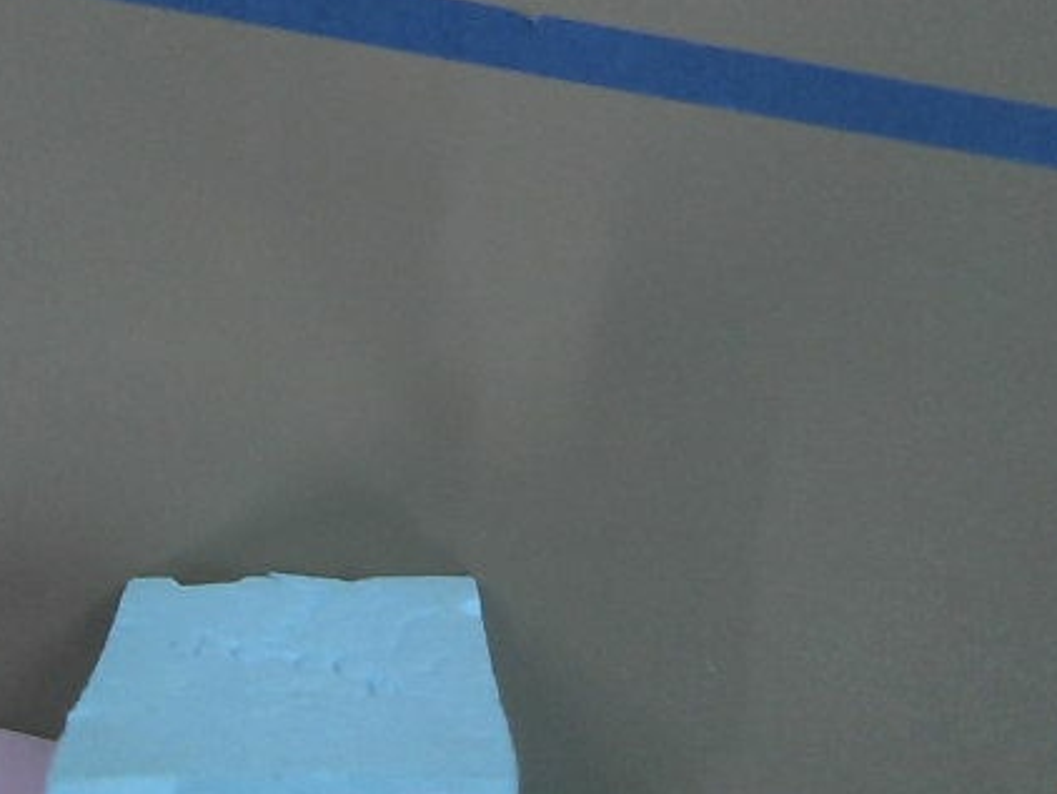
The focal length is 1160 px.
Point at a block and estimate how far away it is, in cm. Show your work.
Location: (286, 717)
Edges: (68, 717), (504, 717)
Size in the image = 504 - 68 = 436 px
True size ~ 6.0 cm
Distance from the camera = focal length * true size / size in the image = 1160 * 6.0 / 436 = 16.0 cm
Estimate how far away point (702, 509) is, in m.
0.208
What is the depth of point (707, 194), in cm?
19.9
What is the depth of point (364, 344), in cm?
20.0
